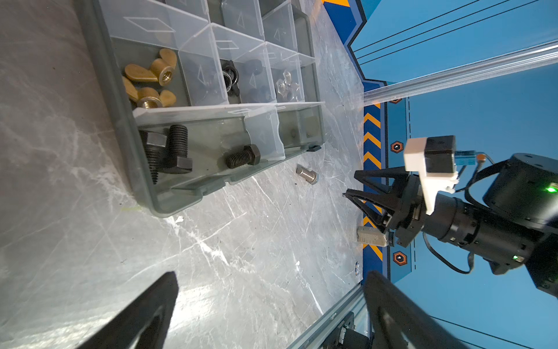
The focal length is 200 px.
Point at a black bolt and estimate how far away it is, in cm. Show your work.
Position in the image: (247, 156)
Opposite edges: (225, 159), (260, 153)
Apparent span = √((260 - 225)² + (159 - 153)²) = 36 px
Physical span ≈ 4.2 cm
Depth = focal length × physical span / apparent span = 200 × 4.2 / 36 = 23.3 cm
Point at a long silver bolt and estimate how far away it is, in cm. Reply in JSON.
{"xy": [309, 175], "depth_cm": 37.4}
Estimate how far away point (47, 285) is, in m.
0.126
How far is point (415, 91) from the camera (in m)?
0.747
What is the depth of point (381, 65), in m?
0.695
